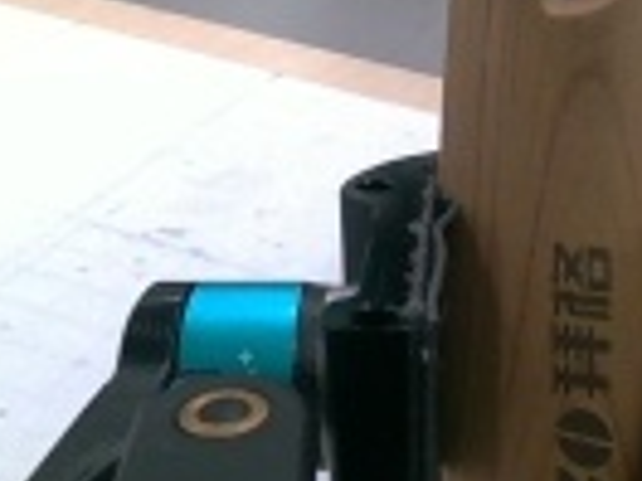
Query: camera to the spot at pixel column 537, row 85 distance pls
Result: around 3.0 inches
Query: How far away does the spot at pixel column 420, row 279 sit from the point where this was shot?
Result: around 2.9 inches
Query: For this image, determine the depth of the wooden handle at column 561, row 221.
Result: around 3.0 inches
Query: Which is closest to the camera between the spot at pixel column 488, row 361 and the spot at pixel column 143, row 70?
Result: the spot at pixel column 488, row 361
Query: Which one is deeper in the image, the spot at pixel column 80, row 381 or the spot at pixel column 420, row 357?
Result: the spot at pixel column 80, row 381
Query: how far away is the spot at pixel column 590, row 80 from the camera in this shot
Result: around 3.0 inches
